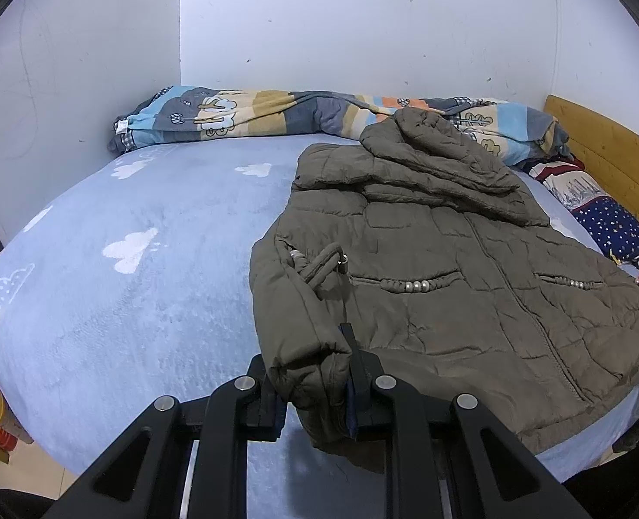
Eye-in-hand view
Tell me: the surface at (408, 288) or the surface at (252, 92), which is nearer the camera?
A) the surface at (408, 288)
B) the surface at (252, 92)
A
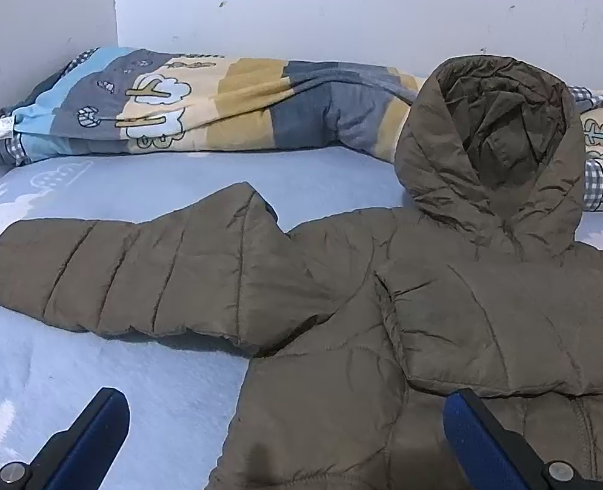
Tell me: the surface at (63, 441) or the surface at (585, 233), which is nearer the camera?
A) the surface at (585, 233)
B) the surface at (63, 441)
B
